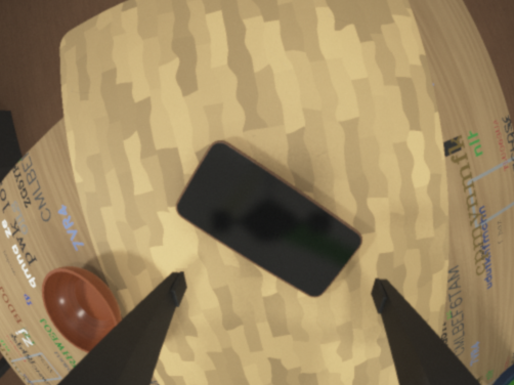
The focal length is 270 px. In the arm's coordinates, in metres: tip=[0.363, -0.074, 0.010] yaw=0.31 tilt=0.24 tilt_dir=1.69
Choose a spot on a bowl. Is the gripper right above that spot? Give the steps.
Bowl: at (80, 305)
Going straight down, the gripper lands at: (276, 244)
Error right in the picture: about -0.212 m
Error up in the picture: about -0.080 m
Picture right, in the arm's axes = (cos(yaw), sin(yaw)) = (cos(0.31), sin(0.31)) = (0.952, 0.305)
Picture up, in the arm's axes = (-sin(yaw), cos(yaw)) = (-0.305, 0.952)
Move = error right * picture right + error up * picture up = -0.212 * (0.952, 0.305) + (-0.080) * (-0.305, 0.952) = (-0.177, -0.141) m
Goal = tip + move = (0.363, -0.074) + (-0.177, -0.141) = (0.186, -0.215) m
Distance to move = sqrt((-0.177)^2 + (-0.141)^2) = 0.226 m
Lined up (within 0.02 m)? 0.226 >= 0.02, so no
